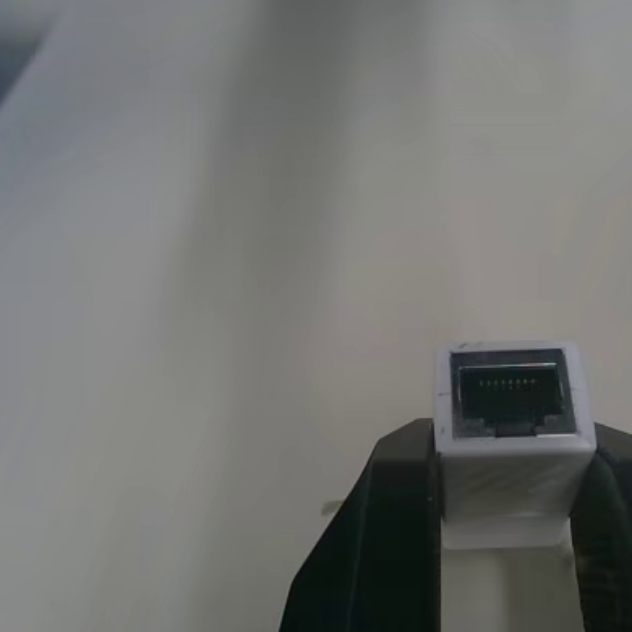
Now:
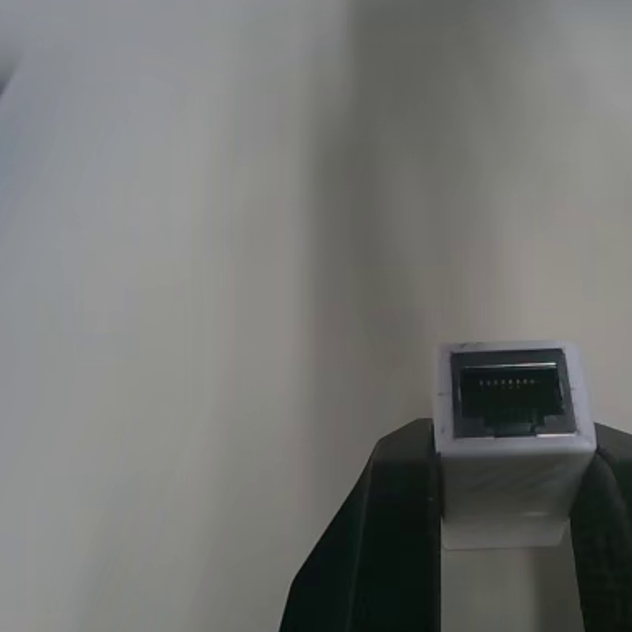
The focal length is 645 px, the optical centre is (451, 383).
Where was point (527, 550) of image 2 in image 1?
moved
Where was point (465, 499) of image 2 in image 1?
on the gripper
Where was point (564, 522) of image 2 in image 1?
on the gripper
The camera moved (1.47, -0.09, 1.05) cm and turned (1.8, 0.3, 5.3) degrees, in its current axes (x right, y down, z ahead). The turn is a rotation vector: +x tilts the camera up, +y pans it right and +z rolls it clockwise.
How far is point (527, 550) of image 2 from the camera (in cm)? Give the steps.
In image 1: it moved, so can't triangulate
Depth by eye ≈ 10.2 cm
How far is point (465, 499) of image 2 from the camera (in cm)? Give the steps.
In image 1: it moves with the camera, so can't triangulate
Depth by eye ≈ 9.1 cm
